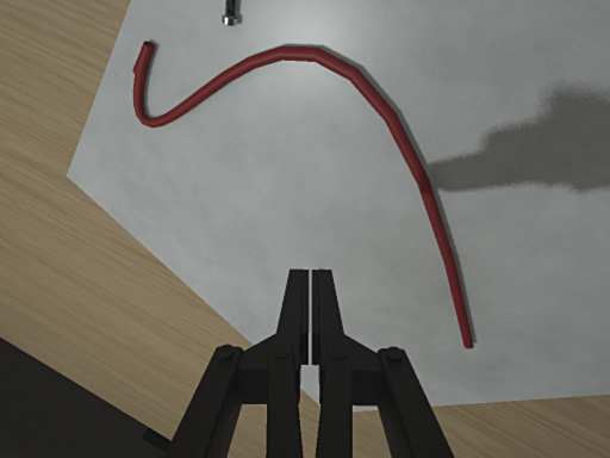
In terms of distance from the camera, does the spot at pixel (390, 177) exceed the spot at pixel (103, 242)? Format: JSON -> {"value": false}
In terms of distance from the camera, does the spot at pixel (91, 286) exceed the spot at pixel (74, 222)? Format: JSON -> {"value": true}
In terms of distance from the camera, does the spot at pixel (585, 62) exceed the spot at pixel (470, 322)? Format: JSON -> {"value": false}
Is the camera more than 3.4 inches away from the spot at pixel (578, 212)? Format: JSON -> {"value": true}
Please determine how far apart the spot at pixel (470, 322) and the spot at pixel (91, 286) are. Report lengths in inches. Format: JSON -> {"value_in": 18.0}
